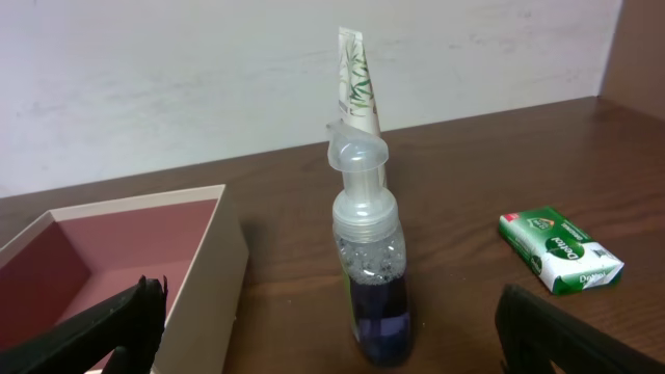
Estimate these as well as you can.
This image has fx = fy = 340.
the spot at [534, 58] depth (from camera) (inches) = 22.5
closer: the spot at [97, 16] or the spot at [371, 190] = spot at [371, 190]
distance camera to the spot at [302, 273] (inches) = 13.6
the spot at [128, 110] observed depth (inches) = 21.3
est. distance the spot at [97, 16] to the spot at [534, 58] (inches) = 27.0
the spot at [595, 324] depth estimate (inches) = 10.0
